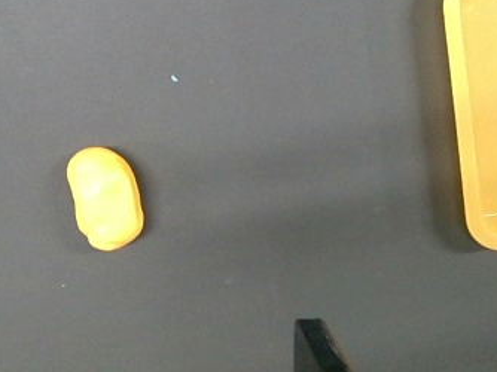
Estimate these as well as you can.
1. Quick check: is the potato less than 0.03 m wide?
no
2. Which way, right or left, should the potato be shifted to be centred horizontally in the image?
right
